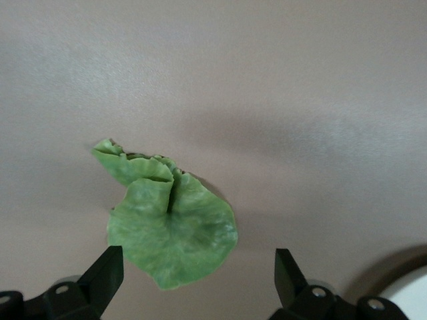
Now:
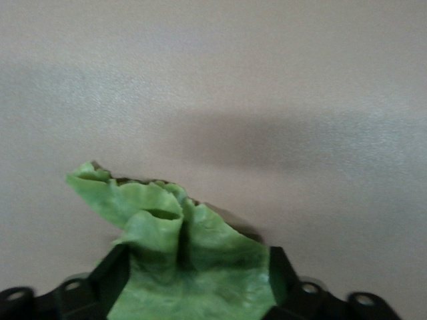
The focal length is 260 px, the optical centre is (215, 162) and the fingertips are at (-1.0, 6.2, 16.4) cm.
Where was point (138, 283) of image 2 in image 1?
[138, 227]
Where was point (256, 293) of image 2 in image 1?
[221, 237]
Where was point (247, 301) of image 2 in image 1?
[214, 242]
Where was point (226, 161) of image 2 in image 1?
[206, 144]
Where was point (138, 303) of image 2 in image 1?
[137, 240]
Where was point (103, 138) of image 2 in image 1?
[118, 122]
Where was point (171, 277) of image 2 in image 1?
[162, 223]
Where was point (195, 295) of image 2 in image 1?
[178, 236]
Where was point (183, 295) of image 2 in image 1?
[170, 236]
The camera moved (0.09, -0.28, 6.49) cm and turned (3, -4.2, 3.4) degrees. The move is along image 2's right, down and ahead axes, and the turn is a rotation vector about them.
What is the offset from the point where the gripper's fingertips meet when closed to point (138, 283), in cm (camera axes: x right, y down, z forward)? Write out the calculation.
In image 1: (138, 227)
Lens distortion: small
Without the rotation = (138, 227) rotated by (-3, 4.2, -3.4) degrees = (162, 244)
Parallax in y = 244 − 283 = -39 px
Pixels from centre = 244 − 162 = 82 px
Depth = (focal length × move down − pixels from centre × move ahead) ÷ parallax = (260 × (-0.28) − 82 × 6.49) ÷ (-39) = (-72.8 − 532.18) ÷ (-39) = -604.98 ÷ (-39) = 15.5 cm
Right of the camera = (x − centre x) × depth ÷ focal length = (138 − 215) × 15.5 ÷ 260 = -4.6 cm
Down from the camera = (y − centre y) × depth ÷ focal length = (283 − 162) × 15.5 ÷ 260 = 7.2 cm
From the fingertips = (right, down, depth) − fingertips = (-4.6, 7.2, 15.5) − (-1.0, 6.2, 16.4) = (-3.6, 1.0, -0.9) cm
Would the fingertips close on that exact spot? maybe
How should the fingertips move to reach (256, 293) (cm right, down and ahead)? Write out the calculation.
In image 1: (221, 237)
Lens distortion: small
Without the rotation = (221, 237) rotated by (-3, 4.2, -3.4) degrees = (245, 251)
Parallax in y = 251 − 293 = -42 px
Pixels from centre = 251 − 162 = 89 px
Depth = (focal length × move down − pixels from centre × move ahead) ÷ parallax = (260 × (-0.28) − 89 × 6.49) ÷ (-42) = (-72.8 − 577.61) ÷ (-42) = -650.41 ÷ (-42) = 15.5 cm
Right of the camera = (x − centre x) × depth ÷ focal length = (256 − 215) × 15.5 ÷ 260 = 2.4 cm
Down from the camera = (y − centre y) × depth ÷ focal length = (293 − 162) × 15.5 ÷ 260 = 7.8 cm
From the fingertips = (right, down, depth) − fingertips = (2.4, 7.8, 15.5) − (-1.0, 6.2, 16.4) = (3.4, 1.6, -0.9) cm
Would the fingertips close on that exact spot? maybe
